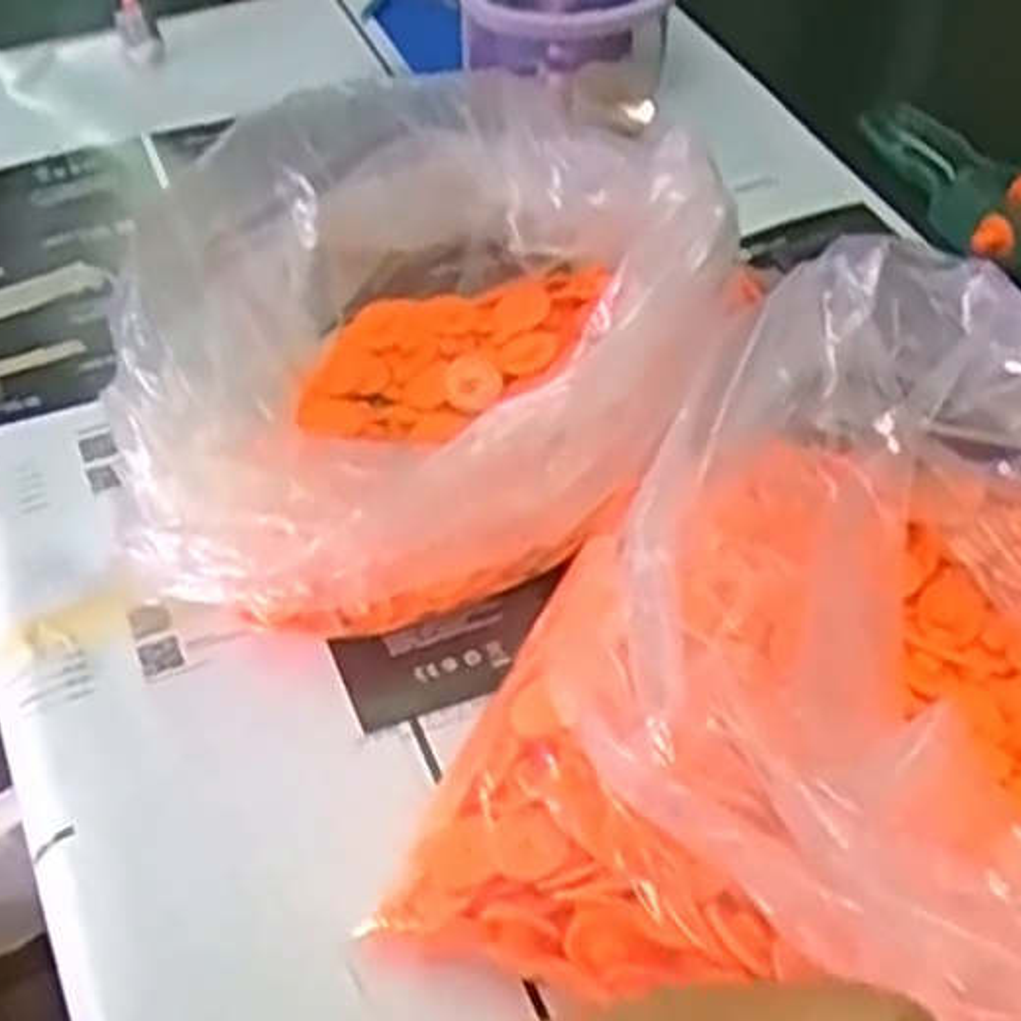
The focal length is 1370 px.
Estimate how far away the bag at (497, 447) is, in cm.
46.7
